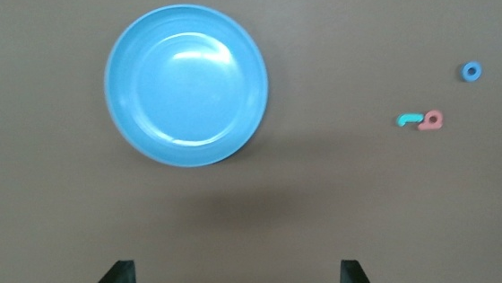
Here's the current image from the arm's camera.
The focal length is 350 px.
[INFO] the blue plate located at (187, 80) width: 20 cm
